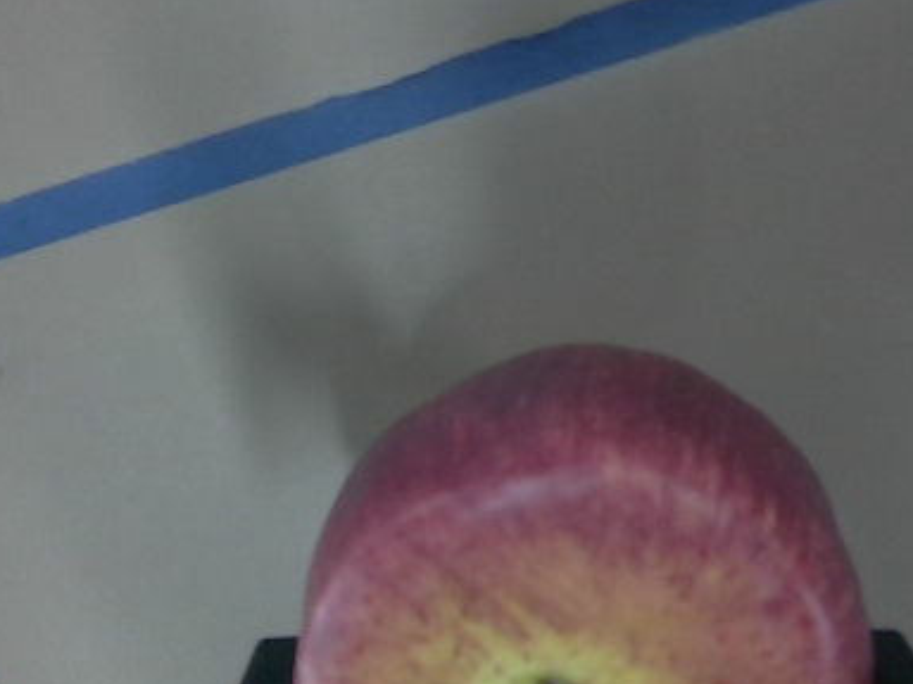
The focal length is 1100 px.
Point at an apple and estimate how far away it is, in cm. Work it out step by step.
Pixel: (586, 623)
Edges: (307, 597), (859, 597)
Span in the image = 859 - 307 = 552 px
Real span ≈ 6.9 cm
Depth = focal length · real span / span in the image = 1100 · 6.9 / 552 = 13.8 cm
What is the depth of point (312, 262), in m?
0.203
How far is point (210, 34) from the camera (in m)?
0.198
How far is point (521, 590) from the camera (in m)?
0.135
